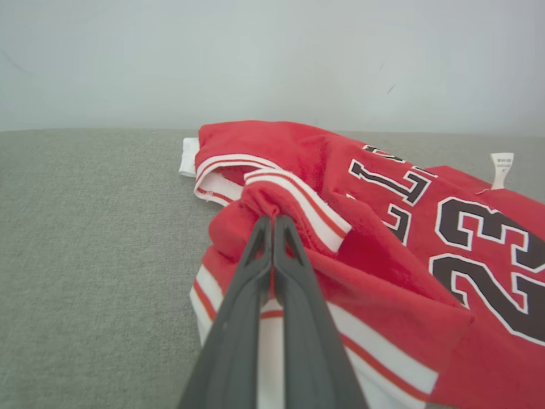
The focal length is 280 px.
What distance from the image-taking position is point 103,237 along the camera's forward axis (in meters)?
0.19

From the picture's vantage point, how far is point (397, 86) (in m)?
0.46

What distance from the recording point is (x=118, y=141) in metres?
0.28

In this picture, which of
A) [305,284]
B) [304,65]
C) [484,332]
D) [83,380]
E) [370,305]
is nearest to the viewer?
[305,284]

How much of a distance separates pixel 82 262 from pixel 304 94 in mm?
388

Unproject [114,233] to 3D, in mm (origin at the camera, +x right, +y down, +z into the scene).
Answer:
(-110, 20, 189)

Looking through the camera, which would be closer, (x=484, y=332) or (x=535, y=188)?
(x=484, y=332)

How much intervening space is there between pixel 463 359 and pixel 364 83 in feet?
1.37

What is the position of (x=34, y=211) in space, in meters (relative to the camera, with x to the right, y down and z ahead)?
(-0.176, 0.005, 0.197)

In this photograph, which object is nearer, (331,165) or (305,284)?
(305,284)

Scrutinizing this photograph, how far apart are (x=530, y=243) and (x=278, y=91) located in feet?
1.20

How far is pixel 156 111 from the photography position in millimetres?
428

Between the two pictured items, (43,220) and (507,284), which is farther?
(43,220)

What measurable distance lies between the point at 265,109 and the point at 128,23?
8.51 inches

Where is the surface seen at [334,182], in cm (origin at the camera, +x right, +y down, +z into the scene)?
(3.9, -1.4, 17.8)

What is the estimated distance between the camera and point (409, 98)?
1.569ft

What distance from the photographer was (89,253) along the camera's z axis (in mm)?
176

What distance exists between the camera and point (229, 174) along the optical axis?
0.20m

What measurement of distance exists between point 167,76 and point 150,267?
1.067ft

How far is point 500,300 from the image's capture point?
6.39 inches

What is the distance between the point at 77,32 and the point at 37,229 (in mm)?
299

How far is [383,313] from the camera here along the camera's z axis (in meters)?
0.10

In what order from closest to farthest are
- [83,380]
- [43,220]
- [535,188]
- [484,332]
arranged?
1. [83,380]
2. [484,332]
3. [43,220]
4. [535,188]
